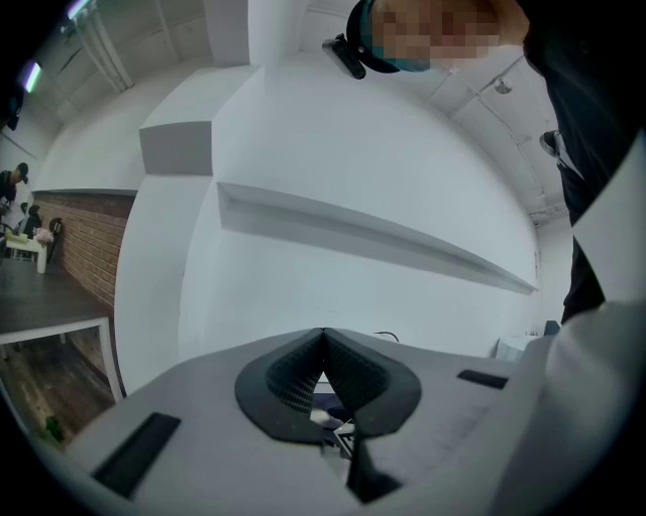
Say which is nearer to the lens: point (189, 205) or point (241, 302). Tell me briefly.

Pretty sure it's point (189, 205).

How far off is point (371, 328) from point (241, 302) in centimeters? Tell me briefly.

Straight line: 62.7 cm.

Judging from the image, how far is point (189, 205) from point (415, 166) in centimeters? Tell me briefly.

roughly 107.8 cm

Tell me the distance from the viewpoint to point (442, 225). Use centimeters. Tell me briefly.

Depth: 68.5 cm.

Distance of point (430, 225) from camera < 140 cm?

yes

